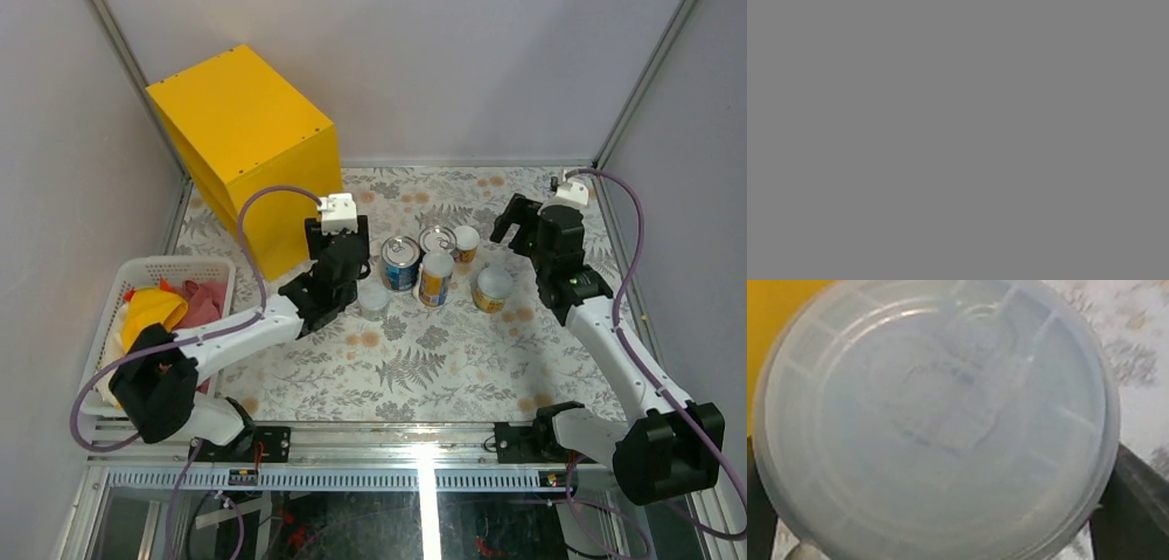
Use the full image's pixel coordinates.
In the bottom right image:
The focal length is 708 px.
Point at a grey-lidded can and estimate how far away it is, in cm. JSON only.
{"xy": [936, 403], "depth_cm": 12.5}
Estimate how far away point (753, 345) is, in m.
0.28
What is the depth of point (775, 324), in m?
0.27
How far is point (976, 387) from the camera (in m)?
0.13
